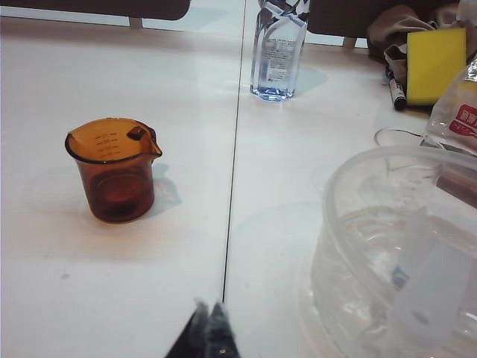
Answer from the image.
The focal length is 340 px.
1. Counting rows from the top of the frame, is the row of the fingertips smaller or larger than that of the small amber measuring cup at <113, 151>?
larger
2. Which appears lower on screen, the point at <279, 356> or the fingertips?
the point at <279, 356>
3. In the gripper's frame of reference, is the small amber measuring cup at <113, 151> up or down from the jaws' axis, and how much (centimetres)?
4.1 centimetres down
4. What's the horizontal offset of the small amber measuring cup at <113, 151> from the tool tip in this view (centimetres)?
9.8 centimetres to the left
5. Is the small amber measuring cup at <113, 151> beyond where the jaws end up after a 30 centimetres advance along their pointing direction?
no
